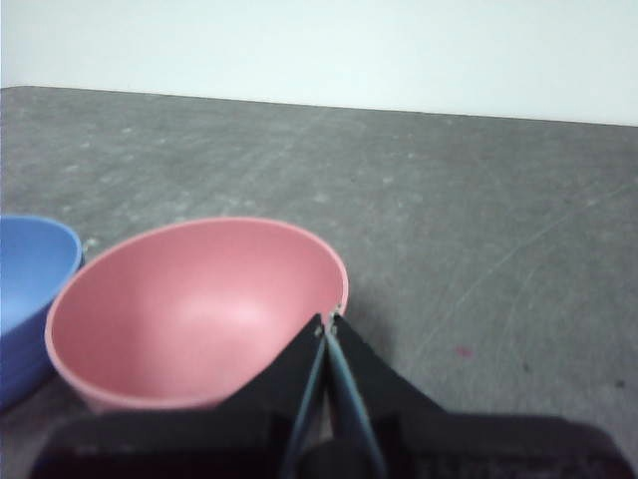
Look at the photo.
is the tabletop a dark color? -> Yes, dark grey.
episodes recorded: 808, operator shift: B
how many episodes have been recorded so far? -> 808 episodes have been recorded so far.
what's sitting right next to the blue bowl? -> A pink bowl.
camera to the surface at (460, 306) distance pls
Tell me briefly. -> 330 mm, roughly.
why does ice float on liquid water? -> Ice floats because water expands as it freezes, making it less dense than the liquid.
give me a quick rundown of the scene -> A pink bowl and a partly visible blue bowl sit at the left of a worn dark grey surface. Dark gripper fingers reach in from the bottom edge, and the background behind the surface is plain and pale.
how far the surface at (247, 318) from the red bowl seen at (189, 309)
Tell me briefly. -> Somewhere around 37 mm.
